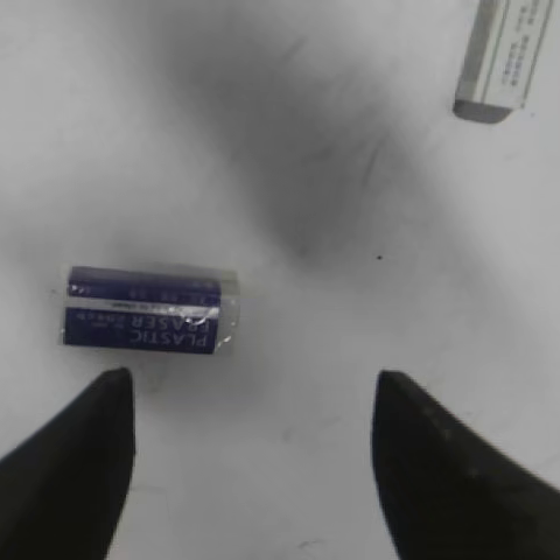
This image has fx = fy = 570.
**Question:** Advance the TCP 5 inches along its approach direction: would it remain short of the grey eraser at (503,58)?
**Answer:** no

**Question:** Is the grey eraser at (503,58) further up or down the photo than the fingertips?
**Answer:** up

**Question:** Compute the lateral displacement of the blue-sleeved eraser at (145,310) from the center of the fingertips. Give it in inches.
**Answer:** 1 inch left

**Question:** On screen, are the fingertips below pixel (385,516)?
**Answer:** no

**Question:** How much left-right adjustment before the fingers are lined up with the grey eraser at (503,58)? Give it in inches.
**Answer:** 3 inches right

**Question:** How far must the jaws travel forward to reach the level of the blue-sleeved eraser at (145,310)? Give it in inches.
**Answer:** 2 inches

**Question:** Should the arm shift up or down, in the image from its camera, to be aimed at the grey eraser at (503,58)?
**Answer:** up

